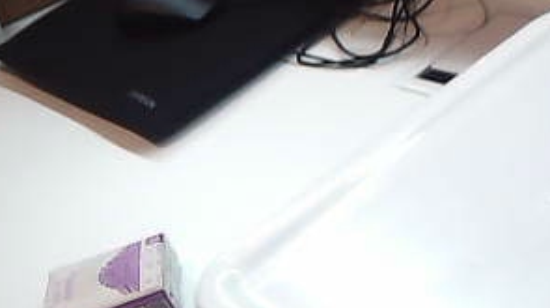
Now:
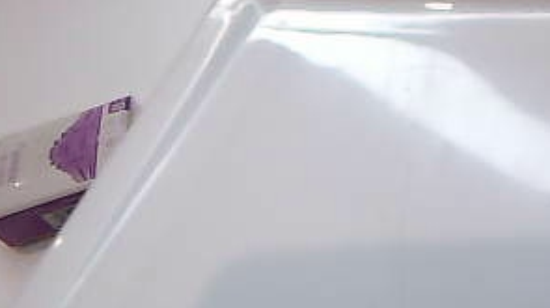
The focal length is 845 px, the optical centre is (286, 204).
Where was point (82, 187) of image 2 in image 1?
[129, 298]
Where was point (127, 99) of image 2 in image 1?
[161, 235]
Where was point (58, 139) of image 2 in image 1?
[105, 266]
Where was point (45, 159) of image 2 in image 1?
[95, 281]
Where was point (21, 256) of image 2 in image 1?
out of view
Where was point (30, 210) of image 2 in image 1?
out of view
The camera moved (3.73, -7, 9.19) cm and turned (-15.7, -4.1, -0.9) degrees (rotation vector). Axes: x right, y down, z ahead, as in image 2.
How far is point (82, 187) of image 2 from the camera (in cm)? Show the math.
In image 1: (129, 298)
Lens distortion: small
With the camera's turn undone = (129, 298) rotated by (15.7, 4.1, 0.9) degrees = (191, 63)
Shift in y = 63 - 187 = -124 px
Pixels from centre = 63 - 204 = -141 px
Depth = (focal length * move down - pixels from centre * move ahead) / shift = (845 * (-7) - (-141) * 9.19) / (-124) = (-5915 - (-1295.79)) / (-124) = -4619.21 / (-124) = 37.3 cm
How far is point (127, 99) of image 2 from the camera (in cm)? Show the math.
In image 1: (161, 235)
Lens distortion: small
With the camera's turn undone = (161, 235) rotated by (15.7, 4.1, 0.9) degrees = (221, -1)
Shift in y = -1 - 99 = -100 px
Pixels from centre = -1 - 204 = -205 px
Depth = (focal length * move down - pixels from centre * move ahead) / shift = (845 * (-7) - (-205) * 9.19) / (-100) = (-5915 - (-1883.95)) / (-100) = -4031.05 / (-100) = 40.3 cm
